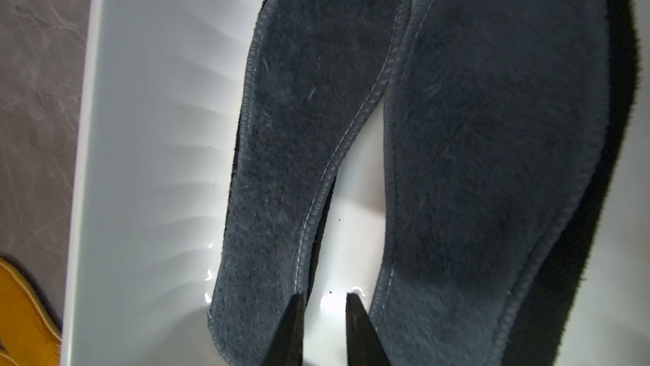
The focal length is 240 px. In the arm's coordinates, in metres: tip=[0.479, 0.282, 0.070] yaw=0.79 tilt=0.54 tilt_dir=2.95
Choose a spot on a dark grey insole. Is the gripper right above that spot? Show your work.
Dark grey insole: pixel (497, 107)
Where the gripper would land: (353, 260)
Offset right in the image ≈ 0.068 m
Offset up in the image ≈ 0.077 m
Image right, in the arm's axes = (cos(yaw), sin(yaw)) = (cos(0.79), sin(0.79)) = (0.704, 0.710)
Image up, in the arm's axes = (-sin(yaw), cos(yaw)) = (-0.710, 0.704)
Move = offset right × image right + offset up × image up = 0.068 × (0.704, 0.710) + 0.077 × (-0.710, 0.704) = (-0.007, 0.102) m
New position = tip + move = (0.479, 0.282) + (-0.007, 0.102) = (0.472, 0.384) m
Distance to move = √((-0.007)² + 0.102²) = 0.102 m
Lined up (within 0.02 m)? 0.102 ≥ 0.02, so no
